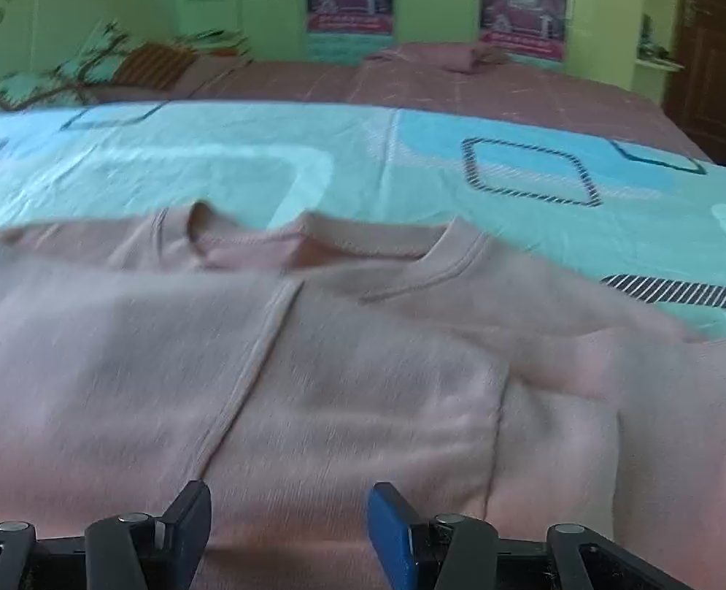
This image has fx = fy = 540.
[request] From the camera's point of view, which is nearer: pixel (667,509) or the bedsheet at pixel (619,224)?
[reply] Pixel (667,509)
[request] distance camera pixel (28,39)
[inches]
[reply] Approximately 49.2 in
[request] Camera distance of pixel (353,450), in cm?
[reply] Approximately 19.2 cm
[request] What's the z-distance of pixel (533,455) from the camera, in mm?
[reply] Approximately 191 mm
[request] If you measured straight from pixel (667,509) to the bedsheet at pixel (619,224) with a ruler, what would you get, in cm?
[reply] Approximately 23.1 cm
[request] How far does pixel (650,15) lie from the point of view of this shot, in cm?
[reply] Approximately 222.2 cm
